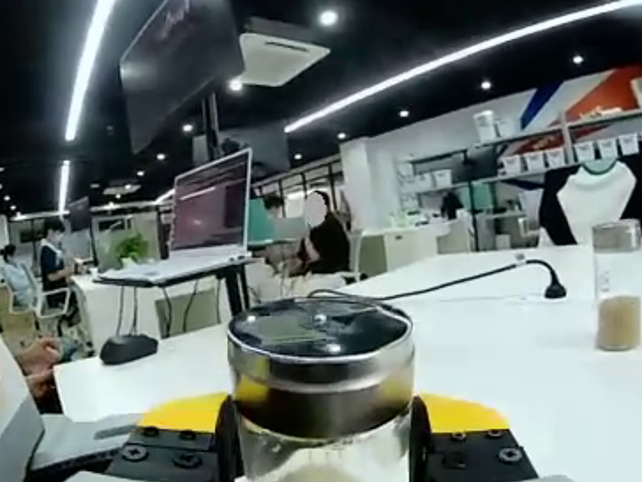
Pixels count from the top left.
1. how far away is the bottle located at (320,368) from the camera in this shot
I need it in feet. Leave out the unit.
0.3
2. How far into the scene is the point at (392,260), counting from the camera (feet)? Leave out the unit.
12.1
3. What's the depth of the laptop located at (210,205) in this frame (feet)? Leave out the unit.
3.0
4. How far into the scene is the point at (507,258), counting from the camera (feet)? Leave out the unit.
3.1
